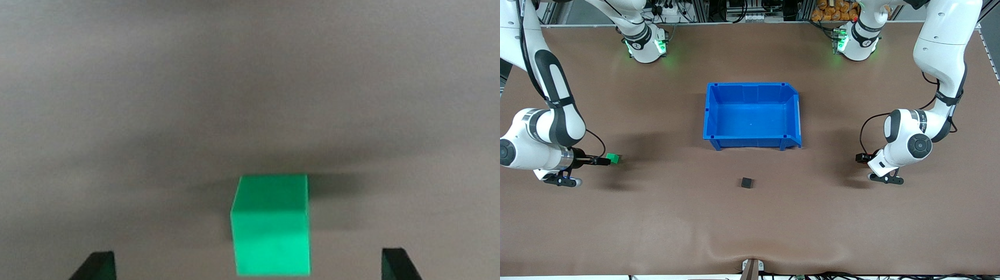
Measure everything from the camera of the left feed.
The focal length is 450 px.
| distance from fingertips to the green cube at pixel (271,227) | 0.047 meters |
